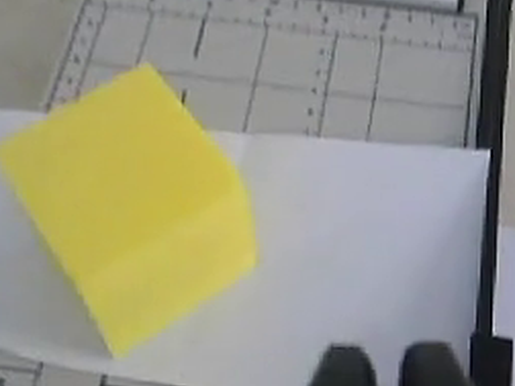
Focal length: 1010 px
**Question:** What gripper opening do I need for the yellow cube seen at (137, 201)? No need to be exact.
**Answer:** Just about 0.06m.

